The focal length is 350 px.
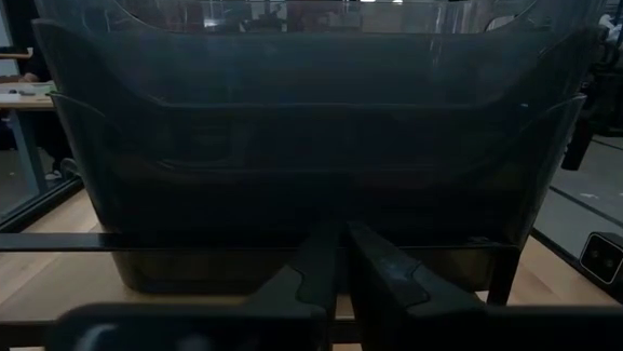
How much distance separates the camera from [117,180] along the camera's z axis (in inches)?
5.06

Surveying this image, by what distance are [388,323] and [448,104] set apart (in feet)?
0.280

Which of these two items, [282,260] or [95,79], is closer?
[95,79]

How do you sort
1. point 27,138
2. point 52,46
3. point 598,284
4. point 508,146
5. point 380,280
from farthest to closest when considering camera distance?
point 27,138 > point 598,284 > point 508,146 > point 52,46 > point 380,280

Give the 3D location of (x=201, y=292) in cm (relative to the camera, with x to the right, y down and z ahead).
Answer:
(-4.8, 5.1, 15.1)

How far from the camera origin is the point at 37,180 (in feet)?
8.690

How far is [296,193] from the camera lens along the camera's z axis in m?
0.136

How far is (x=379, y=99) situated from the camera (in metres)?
0.123

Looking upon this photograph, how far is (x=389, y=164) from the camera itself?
133mm

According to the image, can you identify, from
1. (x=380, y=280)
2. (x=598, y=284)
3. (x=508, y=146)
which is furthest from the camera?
(x=598, y=284)

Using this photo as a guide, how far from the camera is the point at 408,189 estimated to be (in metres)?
0.138

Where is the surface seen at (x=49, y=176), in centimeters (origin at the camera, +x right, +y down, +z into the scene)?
(-213.9, 0.9, 283.9)

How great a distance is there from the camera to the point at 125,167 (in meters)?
0.126

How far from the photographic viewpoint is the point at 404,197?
139 millimetres

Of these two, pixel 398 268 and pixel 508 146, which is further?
pixel 508 146

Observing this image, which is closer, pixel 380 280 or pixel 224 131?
pixel 380 280

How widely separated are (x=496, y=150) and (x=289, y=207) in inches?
3.25

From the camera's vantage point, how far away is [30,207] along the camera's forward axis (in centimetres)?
53.1

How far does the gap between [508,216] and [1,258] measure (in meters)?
0.539

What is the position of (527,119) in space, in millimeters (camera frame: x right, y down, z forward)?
(79, -21, 126)

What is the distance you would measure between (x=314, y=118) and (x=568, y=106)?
91 millimetres

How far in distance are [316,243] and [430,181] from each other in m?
0.070

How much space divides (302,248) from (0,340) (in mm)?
154
